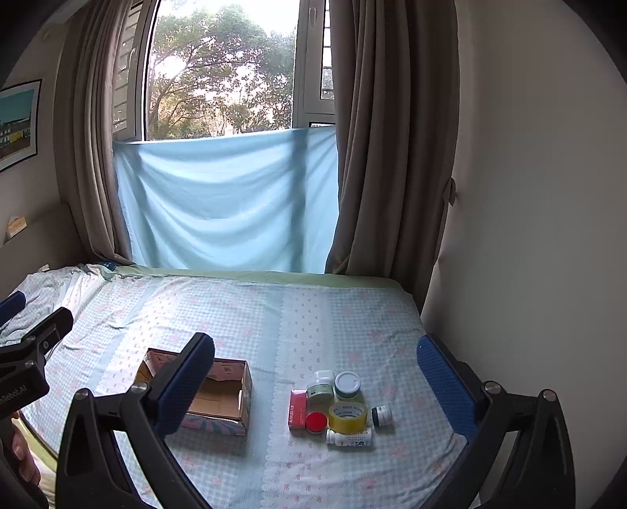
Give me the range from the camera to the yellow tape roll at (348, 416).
486 mm
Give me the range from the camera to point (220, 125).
955 mm
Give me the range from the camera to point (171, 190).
1070 mm
